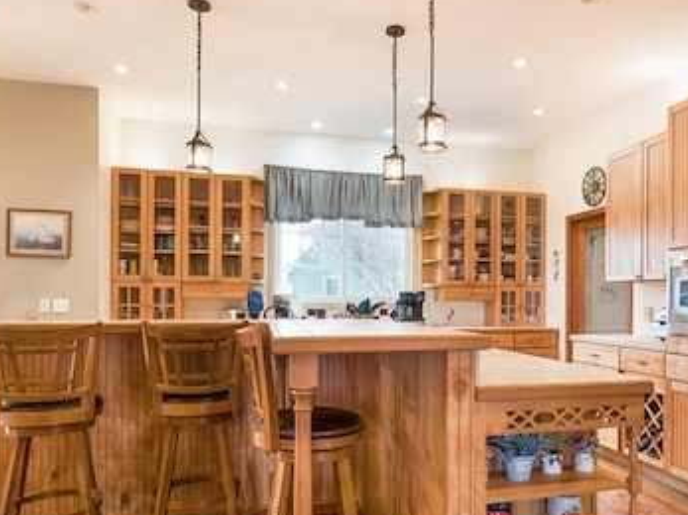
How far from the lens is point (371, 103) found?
526 cm

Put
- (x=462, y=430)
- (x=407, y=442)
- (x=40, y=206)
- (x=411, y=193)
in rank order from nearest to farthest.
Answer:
(x=462, y=430), (x=407, y=442), (x=40, y=206), (x=411, y=193)

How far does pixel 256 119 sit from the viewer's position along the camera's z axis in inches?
228

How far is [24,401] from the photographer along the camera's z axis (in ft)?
7.68

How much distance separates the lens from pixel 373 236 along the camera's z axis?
20.9 feet

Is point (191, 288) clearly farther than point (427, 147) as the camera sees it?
Yes

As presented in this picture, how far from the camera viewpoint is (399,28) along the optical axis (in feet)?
12.6

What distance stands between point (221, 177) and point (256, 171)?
443mm

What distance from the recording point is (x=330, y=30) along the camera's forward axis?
392 centimetres

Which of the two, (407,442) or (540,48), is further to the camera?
(540,48)

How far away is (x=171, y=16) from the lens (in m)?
3.84

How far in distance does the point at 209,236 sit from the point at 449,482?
14.6 feet

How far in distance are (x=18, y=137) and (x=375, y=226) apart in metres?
3.30

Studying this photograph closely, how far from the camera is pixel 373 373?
8.51 ft

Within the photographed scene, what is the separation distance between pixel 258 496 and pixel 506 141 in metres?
4.80

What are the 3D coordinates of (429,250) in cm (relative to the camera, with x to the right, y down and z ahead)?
(99, -6, 635)

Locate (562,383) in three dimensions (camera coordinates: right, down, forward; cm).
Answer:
(68, 39, 165)

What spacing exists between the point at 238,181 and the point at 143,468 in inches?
133

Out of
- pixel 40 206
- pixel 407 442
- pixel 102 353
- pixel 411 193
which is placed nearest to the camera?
pixel 407 442

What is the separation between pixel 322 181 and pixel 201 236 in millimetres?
1353

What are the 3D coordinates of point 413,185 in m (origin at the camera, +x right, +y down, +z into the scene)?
(0.79, -0.77, 6.21)

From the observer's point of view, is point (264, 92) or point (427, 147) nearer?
point (427, 147)

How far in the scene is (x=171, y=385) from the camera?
2.54 metres
